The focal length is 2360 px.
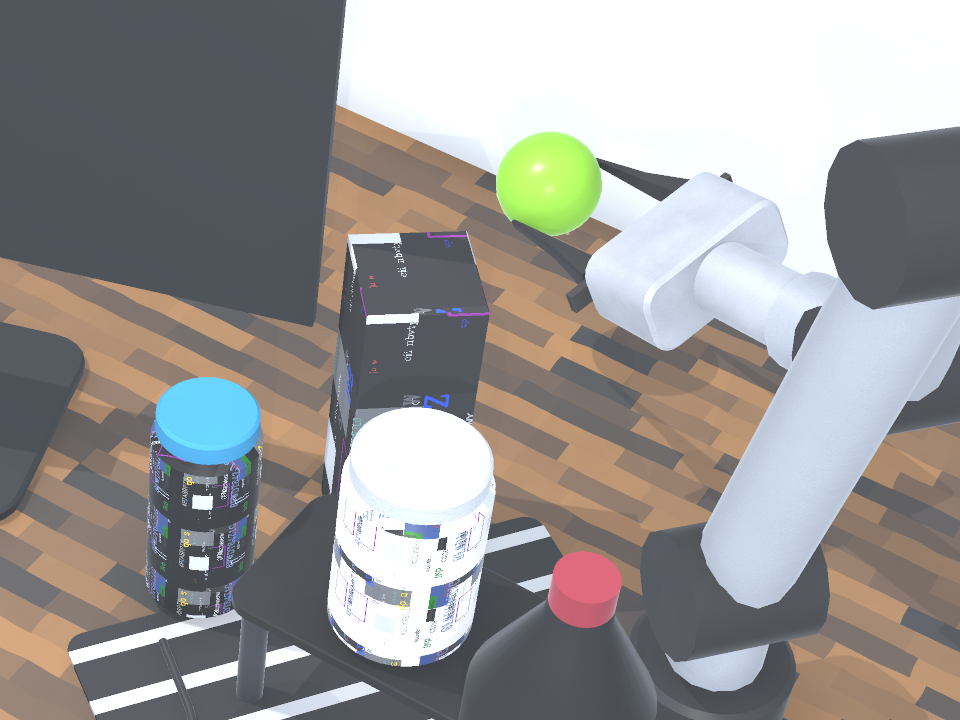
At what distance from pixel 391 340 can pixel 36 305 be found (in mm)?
365

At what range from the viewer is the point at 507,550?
1.451 meters

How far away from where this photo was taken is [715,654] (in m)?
1.303

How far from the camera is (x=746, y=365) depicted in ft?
5.270

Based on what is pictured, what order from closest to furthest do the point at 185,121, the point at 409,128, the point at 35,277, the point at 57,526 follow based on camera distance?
the point at 185,121, the point at 57,526, the point at 35,277, the point at 409,128

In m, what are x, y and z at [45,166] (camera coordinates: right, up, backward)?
(-0.244, 0.109, -1.326)

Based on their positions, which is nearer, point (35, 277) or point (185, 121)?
point (185, 121)

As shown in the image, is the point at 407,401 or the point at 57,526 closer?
the point at 407,401

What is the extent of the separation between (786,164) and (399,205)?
282 mm

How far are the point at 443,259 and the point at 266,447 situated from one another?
0.771 feet

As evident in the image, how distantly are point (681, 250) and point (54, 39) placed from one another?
1.225ft

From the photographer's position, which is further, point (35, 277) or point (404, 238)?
point (35, 277)

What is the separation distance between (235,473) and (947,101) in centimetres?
52.6

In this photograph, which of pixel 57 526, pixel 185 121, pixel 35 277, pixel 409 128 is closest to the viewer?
pixel 185 121

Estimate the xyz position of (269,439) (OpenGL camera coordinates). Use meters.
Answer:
(-0.134, -0.050, -1.500)

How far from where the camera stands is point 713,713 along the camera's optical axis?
1.330 metres

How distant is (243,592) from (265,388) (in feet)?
0.864

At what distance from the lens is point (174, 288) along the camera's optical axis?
136.8 centimetres

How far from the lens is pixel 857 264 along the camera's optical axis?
1048 mm

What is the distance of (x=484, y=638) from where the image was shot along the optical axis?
1291 millimetres

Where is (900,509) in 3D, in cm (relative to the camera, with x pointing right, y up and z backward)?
(27.1, -9.6, -152.2)

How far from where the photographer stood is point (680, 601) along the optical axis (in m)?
1.294

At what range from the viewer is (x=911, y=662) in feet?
4.681
